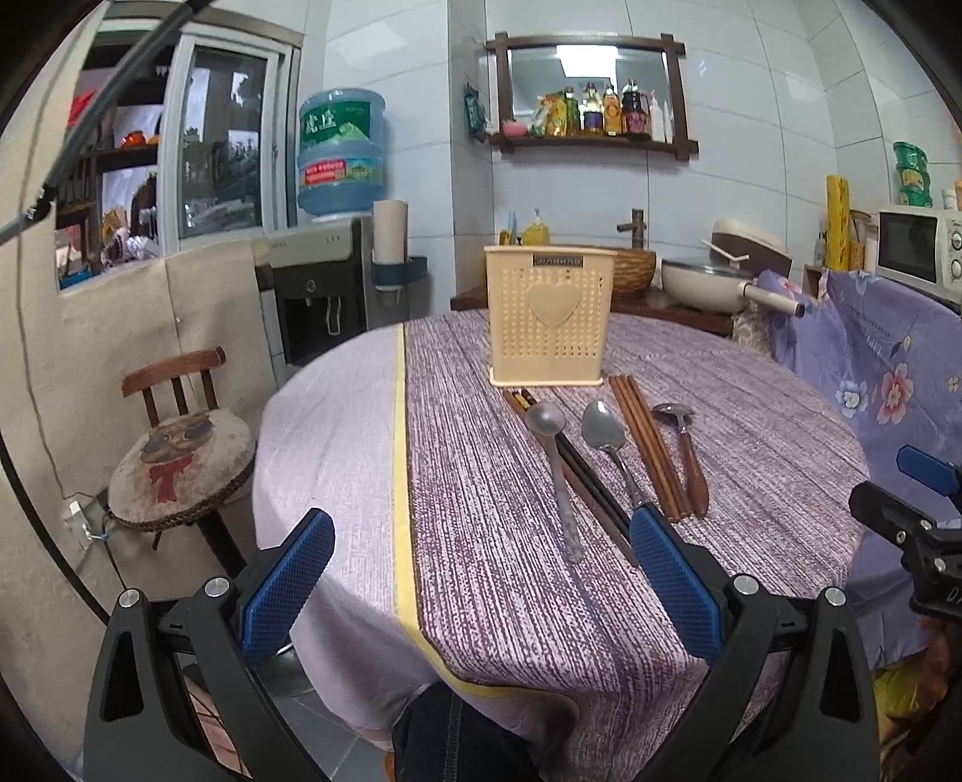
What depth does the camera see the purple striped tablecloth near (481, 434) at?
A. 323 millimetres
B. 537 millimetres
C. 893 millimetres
A
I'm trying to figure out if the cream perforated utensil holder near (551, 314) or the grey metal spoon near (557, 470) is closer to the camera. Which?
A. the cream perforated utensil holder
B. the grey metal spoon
B
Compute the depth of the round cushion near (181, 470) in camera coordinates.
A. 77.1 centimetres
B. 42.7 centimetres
B
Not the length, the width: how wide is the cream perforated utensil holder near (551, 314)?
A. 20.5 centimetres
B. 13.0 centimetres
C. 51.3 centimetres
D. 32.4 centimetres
B
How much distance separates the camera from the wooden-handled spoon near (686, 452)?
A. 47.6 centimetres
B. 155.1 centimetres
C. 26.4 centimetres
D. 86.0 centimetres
C
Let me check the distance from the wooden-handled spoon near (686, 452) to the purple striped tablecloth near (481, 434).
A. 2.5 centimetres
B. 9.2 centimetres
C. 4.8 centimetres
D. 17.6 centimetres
D
